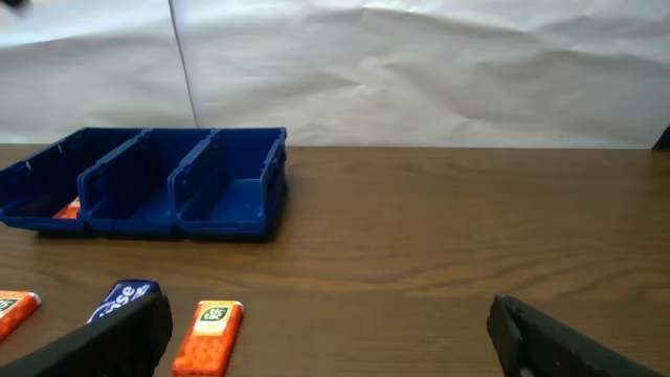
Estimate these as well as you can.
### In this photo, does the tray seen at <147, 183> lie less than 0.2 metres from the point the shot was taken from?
no

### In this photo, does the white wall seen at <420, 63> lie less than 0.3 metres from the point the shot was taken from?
no

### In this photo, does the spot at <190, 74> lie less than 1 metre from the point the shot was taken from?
yes

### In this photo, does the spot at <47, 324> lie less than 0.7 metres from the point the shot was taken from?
yes

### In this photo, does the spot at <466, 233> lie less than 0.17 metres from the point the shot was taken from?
no

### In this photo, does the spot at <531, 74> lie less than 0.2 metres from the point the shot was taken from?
no

